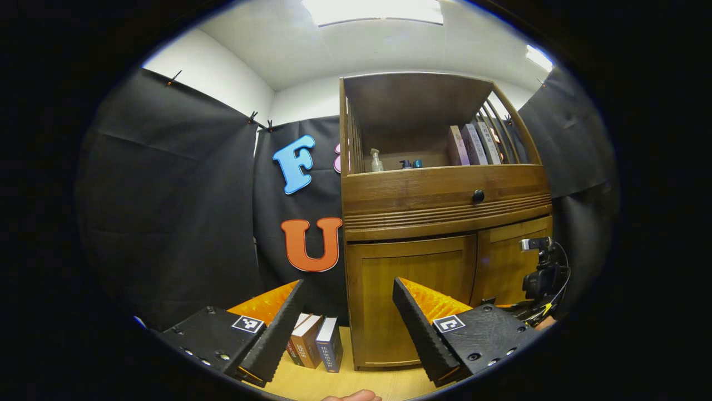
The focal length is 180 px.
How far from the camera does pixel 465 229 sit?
0.911 feet

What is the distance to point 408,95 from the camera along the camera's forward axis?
0.516 m

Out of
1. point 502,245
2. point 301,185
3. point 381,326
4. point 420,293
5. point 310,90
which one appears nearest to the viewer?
point 420,293

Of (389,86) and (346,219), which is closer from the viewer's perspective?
(346,219)

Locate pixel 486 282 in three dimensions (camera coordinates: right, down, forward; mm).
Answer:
(285, 196, 267)

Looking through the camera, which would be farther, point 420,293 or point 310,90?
point 310,90

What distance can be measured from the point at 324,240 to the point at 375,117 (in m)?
0.627

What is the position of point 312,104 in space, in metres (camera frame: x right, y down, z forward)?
(-0.346, -0.903, 1.222)

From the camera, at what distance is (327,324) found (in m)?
0.418

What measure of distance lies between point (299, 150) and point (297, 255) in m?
0.593

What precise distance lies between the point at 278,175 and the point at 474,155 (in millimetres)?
877

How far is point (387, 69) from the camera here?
4.224 ft

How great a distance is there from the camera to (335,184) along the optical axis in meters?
0.790

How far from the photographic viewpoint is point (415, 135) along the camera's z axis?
2.327 feet

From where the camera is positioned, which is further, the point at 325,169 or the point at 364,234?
the point at 325,169

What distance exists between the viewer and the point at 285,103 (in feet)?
4.200

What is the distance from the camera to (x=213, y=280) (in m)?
0.490

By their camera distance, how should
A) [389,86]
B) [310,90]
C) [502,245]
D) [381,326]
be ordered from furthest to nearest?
[310,90] → [389,86] → [381,326] → [502,245]

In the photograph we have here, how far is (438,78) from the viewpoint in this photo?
1.347 feet

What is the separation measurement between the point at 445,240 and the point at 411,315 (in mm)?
230

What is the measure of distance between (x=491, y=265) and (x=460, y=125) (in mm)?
694

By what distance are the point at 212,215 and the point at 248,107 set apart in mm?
1046

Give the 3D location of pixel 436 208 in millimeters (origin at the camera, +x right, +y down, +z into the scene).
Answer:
(146, 11, 294)
